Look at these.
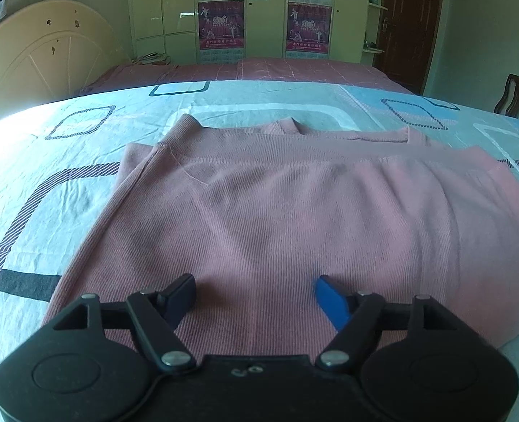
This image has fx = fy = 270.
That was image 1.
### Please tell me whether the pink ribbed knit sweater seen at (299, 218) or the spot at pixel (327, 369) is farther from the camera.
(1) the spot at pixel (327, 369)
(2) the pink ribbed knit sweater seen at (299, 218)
(2) the pink ribbed knit sweater seen at (299, 218)

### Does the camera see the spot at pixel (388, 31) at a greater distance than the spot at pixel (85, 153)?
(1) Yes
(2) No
(1) Yes

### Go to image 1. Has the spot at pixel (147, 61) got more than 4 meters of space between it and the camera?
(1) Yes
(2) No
(2) No

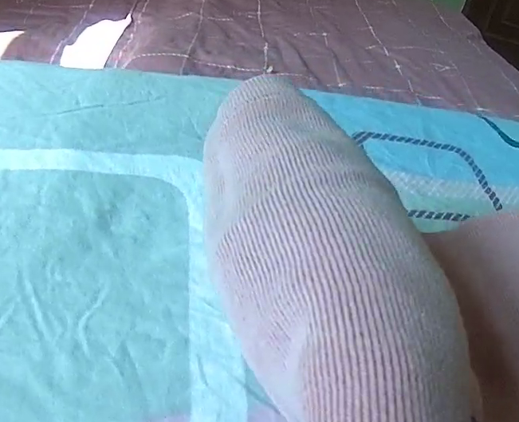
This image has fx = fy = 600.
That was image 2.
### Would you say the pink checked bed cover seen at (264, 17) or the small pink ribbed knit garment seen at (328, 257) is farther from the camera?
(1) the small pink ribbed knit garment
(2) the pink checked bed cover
(2) the pink checked bed cover

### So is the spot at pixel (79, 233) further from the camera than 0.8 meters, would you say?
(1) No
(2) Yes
(1) No

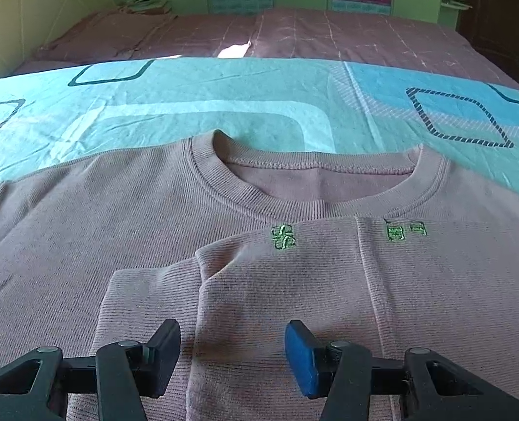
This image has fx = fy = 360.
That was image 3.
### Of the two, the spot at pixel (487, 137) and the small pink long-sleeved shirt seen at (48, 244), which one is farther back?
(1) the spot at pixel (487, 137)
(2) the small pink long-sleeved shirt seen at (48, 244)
(1) the spot at pixel (487, 137)

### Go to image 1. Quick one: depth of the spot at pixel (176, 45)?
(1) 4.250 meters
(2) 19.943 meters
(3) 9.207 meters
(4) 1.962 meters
(4) 1.962 meters

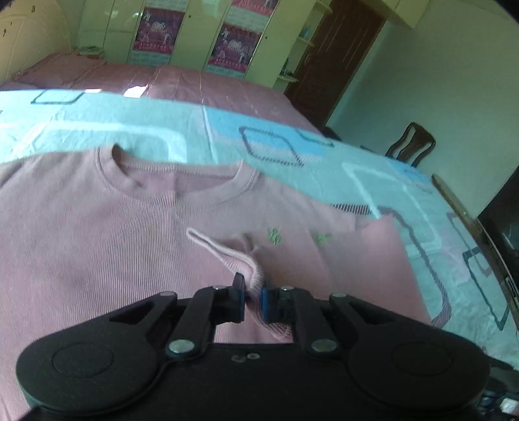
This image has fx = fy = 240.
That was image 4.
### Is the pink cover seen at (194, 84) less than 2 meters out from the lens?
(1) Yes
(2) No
(1) Yes

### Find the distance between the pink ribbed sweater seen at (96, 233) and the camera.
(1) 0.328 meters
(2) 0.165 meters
(2) 0.165 meters

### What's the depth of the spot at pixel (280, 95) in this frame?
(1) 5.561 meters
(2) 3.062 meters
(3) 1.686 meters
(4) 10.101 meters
(3) 1.686 meters

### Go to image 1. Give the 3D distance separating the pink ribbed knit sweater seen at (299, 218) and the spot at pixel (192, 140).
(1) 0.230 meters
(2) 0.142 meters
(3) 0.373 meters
(2) 0.142 meters

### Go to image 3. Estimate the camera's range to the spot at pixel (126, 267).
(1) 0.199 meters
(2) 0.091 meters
(1) 0.199 meters

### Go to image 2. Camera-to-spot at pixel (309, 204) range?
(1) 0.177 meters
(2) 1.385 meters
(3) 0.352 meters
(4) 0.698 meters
(1) 0.177 meters

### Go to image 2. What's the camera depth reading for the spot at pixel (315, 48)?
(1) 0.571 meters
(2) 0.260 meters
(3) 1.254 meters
(3) 1.254 meters

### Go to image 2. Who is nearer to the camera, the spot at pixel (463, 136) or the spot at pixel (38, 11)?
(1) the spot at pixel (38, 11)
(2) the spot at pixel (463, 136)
(2) the spot at pixel (463, 136)

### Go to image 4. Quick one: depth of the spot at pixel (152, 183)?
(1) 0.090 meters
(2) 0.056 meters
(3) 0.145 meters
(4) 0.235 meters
(4) 0.235 meters

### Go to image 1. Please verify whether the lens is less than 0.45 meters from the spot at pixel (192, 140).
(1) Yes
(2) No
(1) Yes

